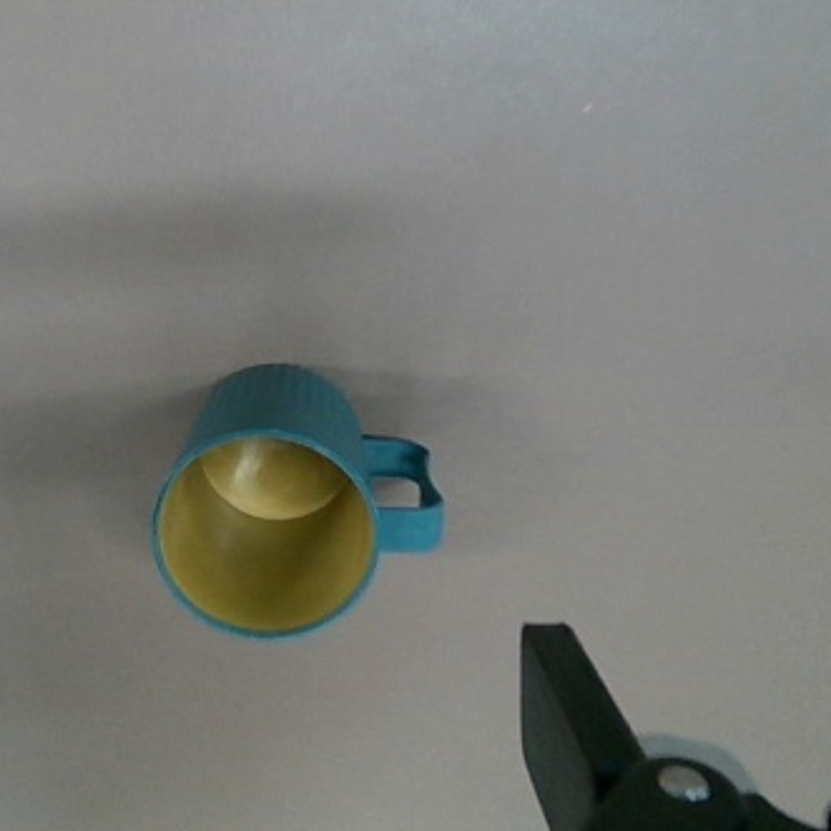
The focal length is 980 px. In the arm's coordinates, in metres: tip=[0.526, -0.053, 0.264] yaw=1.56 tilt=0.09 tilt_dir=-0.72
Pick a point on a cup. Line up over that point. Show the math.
Cup: pixel (274, 530)
Where the gripper would land: (306, 311)
Gap right in the picture ≈ -0.015 m
Gap up in the picture ≈ -0.097 m
Picture right, in the arm's axes = (cos(yaw), sin(yaw)) = (cos(1.56), sin(1.56)) = (0.011, 1.000)
Picture up, in the arm's axes = (-sin(yaw), cos(yaw)) = (-1.000, 0.011)
Move = gap right × picture right + gap up × picture up = -0.015 × (0.011, 1.000) + (-0.097) × (-1.000, 0.011) = (0.097, -0.016) m
Goal = tip + move = (0.526, -0.053) + (0.097, -0.016) = (0.623, -0.069) m
Distance to move = √(0.097² + (-0.016)²) = 0.098 m
Lined up already (within 0.02 m)? 0.098 ≥ 0.02, so no
